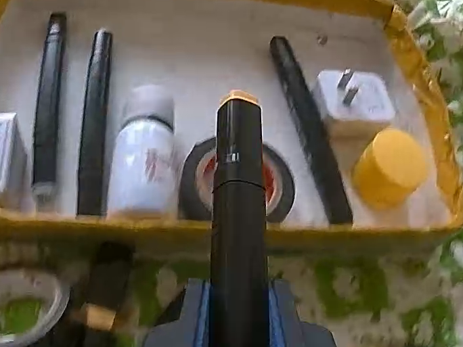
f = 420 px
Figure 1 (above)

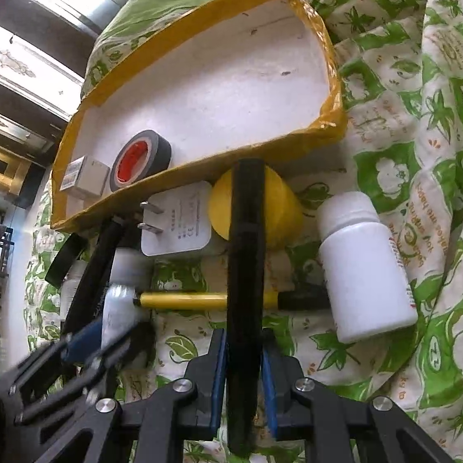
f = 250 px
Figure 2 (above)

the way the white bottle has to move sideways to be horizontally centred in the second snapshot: left.
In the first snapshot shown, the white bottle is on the left.
